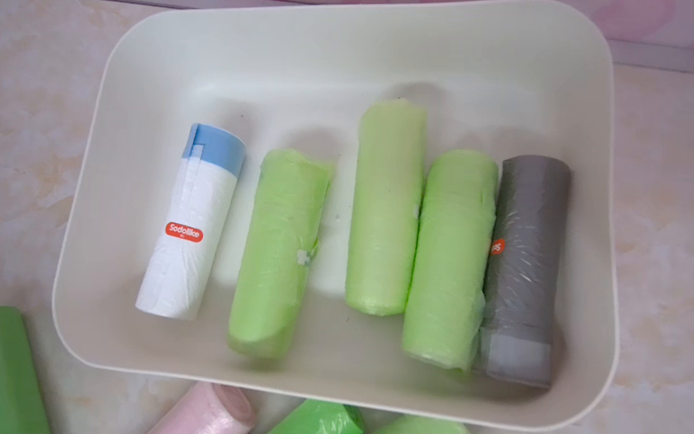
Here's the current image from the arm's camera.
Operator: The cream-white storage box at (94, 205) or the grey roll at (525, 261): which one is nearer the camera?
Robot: The grey roll is the nearer one.
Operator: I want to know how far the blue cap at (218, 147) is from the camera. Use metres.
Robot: Maybe 0.307 meters.
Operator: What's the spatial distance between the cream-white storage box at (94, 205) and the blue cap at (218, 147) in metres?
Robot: 0.102 meters or so.
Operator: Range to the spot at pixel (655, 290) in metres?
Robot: Approximately 0.270 meters.
